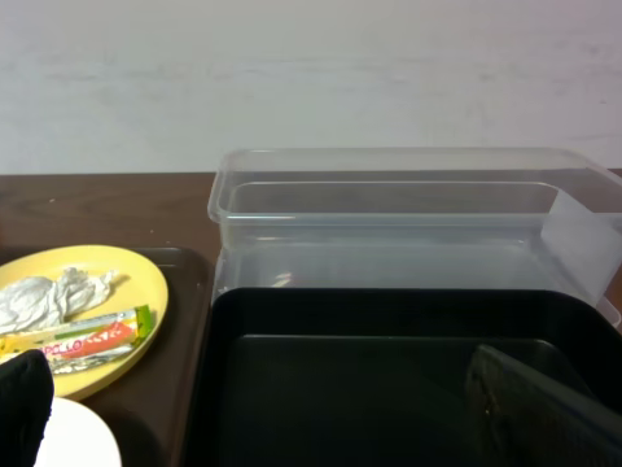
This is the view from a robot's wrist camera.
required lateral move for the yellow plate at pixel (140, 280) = Left
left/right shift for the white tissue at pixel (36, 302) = Left: 16.6cm
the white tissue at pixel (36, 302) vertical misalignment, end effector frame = Down: 11.3cm
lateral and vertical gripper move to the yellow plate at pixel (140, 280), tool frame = Left: 10.0cm, then down: 12.5cm
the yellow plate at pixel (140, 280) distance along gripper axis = 25.2cm
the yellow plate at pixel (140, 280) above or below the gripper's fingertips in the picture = Above
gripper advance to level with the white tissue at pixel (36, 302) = 19.8cm
